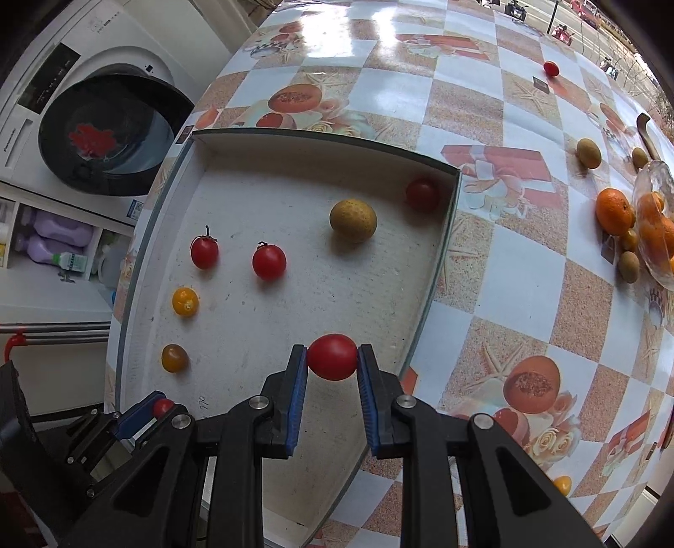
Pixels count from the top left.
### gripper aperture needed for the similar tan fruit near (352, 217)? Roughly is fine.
3 centimeters

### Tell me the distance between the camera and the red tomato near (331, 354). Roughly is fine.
11 centimeters

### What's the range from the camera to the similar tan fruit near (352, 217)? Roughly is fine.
14 centimeters

